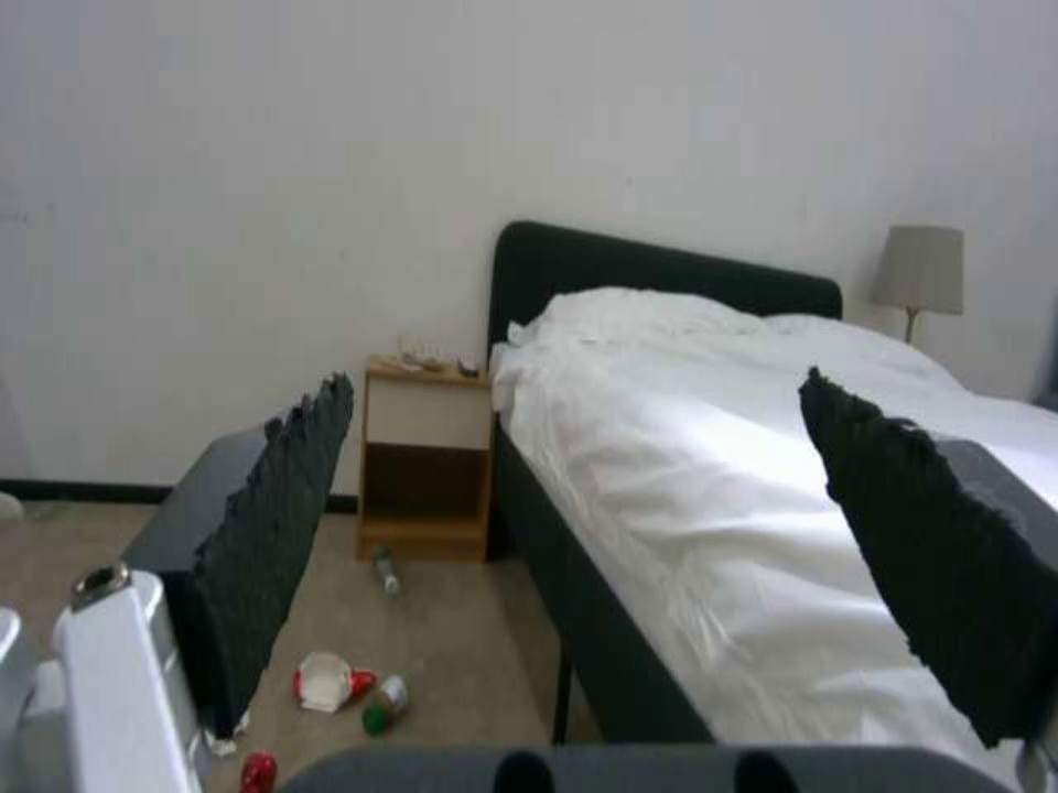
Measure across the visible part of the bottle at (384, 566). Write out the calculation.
True span ~ 15.5 cm
Endpoints: (379, 546), (393, 597)
Span in the image = sqrt((393 - 379)**2 + (597 - 546)**2) = 53 px
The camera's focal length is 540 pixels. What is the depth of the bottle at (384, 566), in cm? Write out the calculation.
Distance = focal length * true span / span in the image = 540 * 15.5 / 53 = 157.9 cm
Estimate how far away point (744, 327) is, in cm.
167.7
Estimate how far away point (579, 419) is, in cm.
97.2
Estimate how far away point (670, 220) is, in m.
2.059
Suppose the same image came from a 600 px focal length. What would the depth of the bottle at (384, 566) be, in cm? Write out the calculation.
Distance = focal length * true span / span in the image = 600 * 15.5 / 53 = 175.5 cm
